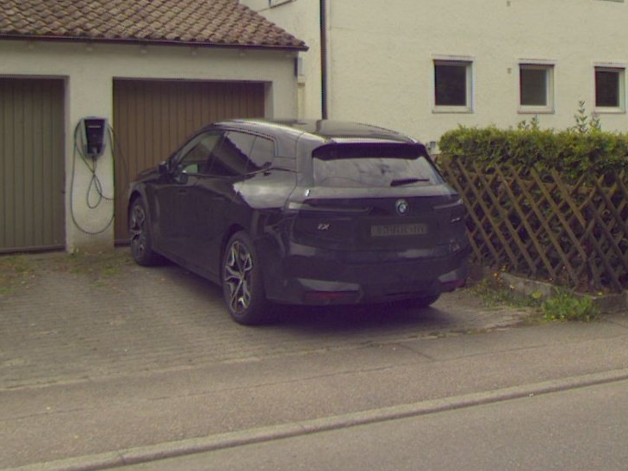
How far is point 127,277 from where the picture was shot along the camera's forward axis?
891 cm

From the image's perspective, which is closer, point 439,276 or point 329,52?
point 439,276

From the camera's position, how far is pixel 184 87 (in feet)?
37.8

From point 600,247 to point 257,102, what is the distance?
576 centimetres

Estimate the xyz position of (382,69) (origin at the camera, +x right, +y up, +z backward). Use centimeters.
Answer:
(150, 350, -1831)

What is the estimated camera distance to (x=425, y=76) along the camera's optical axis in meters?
18.9

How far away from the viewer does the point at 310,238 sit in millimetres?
6652

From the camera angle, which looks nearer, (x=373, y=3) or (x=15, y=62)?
(x=15, y=62)

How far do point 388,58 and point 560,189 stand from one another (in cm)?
1111

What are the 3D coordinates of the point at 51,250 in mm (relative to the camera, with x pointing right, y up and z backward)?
(-3177, -156, -10478)

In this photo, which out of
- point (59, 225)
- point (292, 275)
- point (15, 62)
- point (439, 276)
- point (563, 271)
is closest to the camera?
point (292, 275)

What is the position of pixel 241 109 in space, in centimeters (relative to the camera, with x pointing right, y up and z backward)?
(-102, 171, -1191)

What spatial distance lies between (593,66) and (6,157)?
18.2 metres

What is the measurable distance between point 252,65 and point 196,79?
0.80 meters

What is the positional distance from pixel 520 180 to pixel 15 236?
6.18m

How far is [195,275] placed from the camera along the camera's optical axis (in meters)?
9.06

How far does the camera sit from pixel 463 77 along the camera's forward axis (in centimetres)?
1948

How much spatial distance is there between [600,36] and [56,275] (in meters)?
16.9

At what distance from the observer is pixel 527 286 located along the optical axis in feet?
26.9

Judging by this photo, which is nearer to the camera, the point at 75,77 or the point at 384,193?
the point at 384,193

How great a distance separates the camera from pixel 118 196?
11.2 meters

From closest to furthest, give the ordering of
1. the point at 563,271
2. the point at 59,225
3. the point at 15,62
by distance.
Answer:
1. the point at 563,271
2. the point at 15,62
3. the point at 59,225

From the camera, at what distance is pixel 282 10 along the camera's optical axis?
62.9 ft
